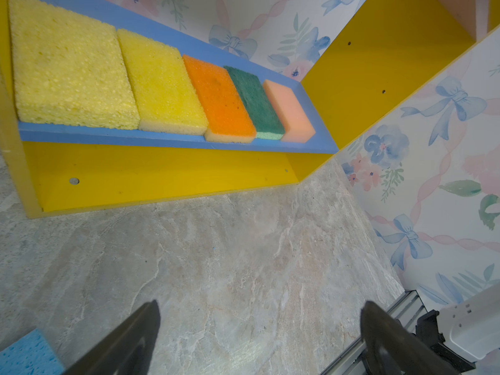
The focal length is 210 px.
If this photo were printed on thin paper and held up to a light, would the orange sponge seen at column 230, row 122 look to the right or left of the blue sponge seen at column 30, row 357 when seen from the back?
Left
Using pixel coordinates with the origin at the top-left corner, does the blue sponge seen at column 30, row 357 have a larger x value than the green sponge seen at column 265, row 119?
No
